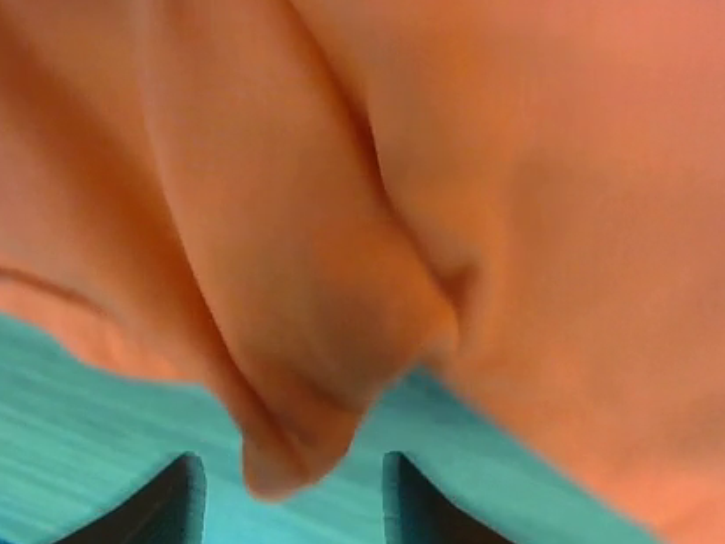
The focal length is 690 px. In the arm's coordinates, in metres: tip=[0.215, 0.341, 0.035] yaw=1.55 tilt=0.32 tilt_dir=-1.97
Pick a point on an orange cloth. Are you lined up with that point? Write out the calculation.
Orange cloth: pixel (279, 179)
Spot straight below the gripper: (289, 466)
Error right in the picture ≈ 0.000 m
Error up in the picture ≈ 0.065 m
Picture right, in the arm's axes = (cos(yaw), sin(yaw)) = (cos(1.55), sin(1.55)) = (0.021, 1.000)
Picture up, in the arm's axes = (-sin(yaw), cos(yaw)) = (-1.000, 0.021)
Move = error right * picture right + error up * picture up = 0.000 * (0.021, 1.000) + 0.065 * (-1.000, 0.021) = (-0.065, 0.001) m
Goal = tip + move = (0.215, 0.341) + (-0.065, 0.001) = (0.150, 0.342) m
Distance to move = sqrt((-0.065)^2 + 0.001^2) = 0.065 m
Lined up (within 0.02 m)? 0.065 >= 0.02, so no
